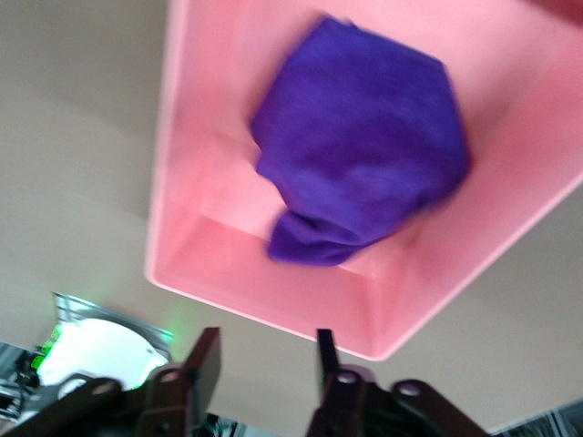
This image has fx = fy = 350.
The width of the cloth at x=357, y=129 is 16 centimeters.
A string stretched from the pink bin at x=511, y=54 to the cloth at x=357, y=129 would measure 12 centimeters.
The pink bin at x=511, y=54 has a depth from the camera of 25 centimeters.
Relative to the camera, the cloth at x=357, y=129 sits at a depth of 28 centimeters.
